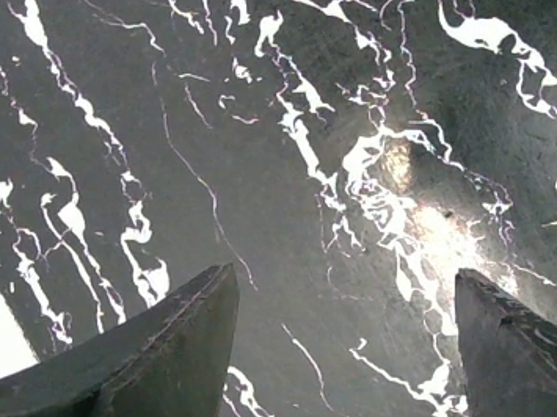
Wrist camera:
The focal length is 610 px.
1. How much distance separates the camera from the spot at [386, 295]?
30.9 cm
2. what is the distance from camera to the spot at [344, 24] minus the distance to the spot at [168, 303]
17.3 cm
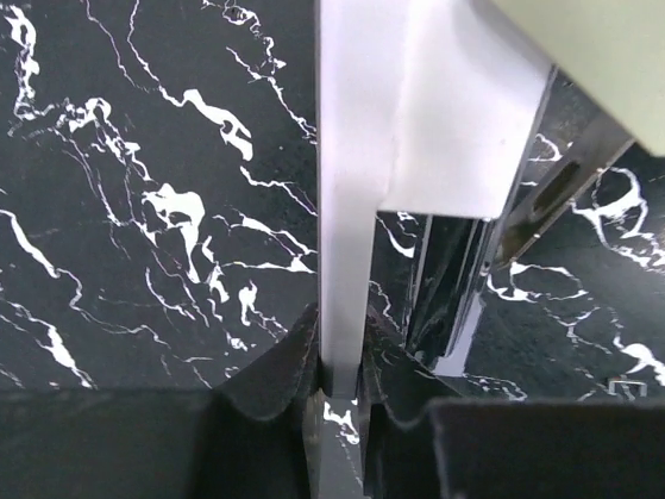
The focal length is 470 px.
3. How much distance separates the camera from the spot at [378, 128]?
7.1 cm
4. what is the distance from camera to the spot at [124, 135] minus the distance to the spot at [411, 410]
19.6 cm
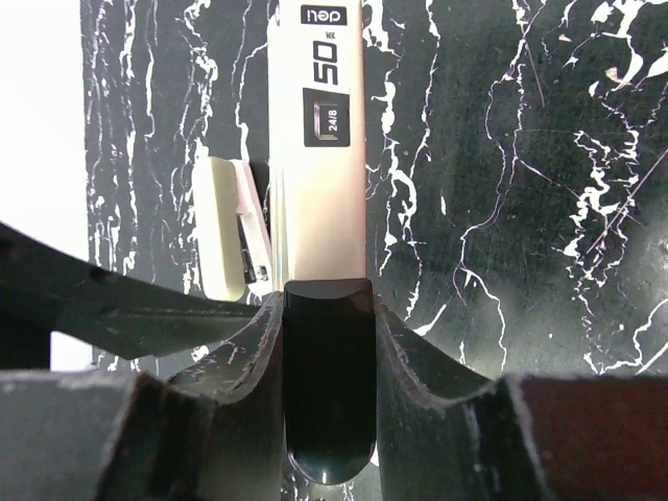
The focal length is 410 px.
5. How much distance separates the camera from the spot at [499, 260]?
21.1 cm
6. what is the distance from camera to the spot at [633, 191] minus the distance to the spot at [404, 459]
8.6 cm
